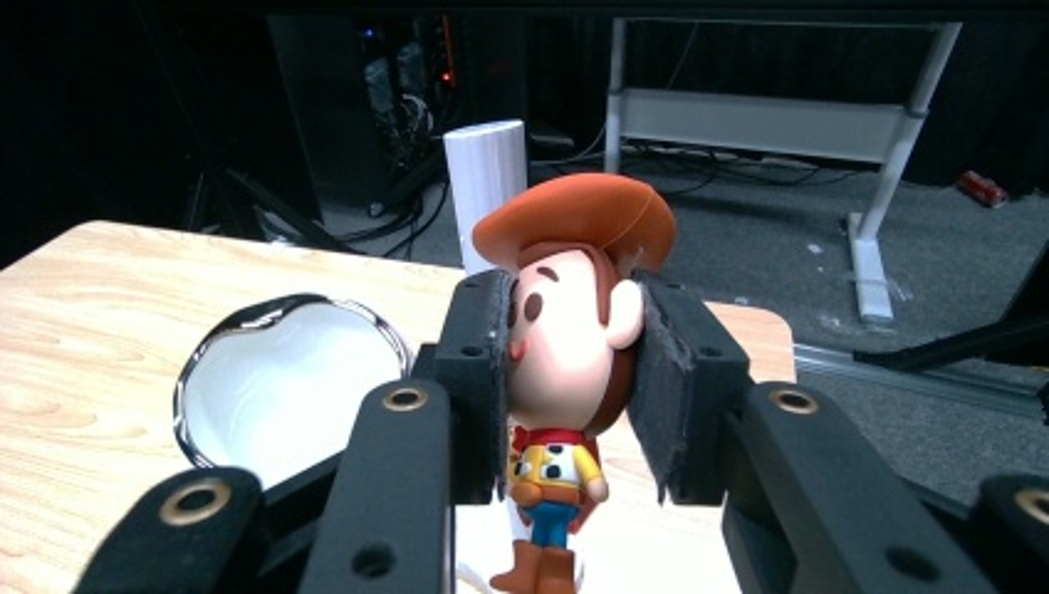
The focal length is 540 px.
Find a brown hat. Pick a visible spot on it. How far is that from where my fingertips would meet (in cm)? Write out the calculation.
Where the fingertips would meet: pixel (566, 328), depth: about 11.2 cm
Brown hat: pixel (599, 209), depth: about 9.0 cm
Forward = object depth - fingertip depth = 9.0 - 11.2 = -2.2 cm
Right of the fingertips: about 0.4 cm
Down from the fingertips: about -2.1 cm
Straight-line distance = sqrt(forward^2 + right^2 + down^2) = sqrt((-2.2)^2 + 0.4^2 + (-2.1)^2) = 3.1 cm
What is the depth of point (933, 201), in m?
1.679
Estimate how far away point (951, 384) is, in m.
1.130
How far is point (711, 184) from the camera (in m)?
1.852
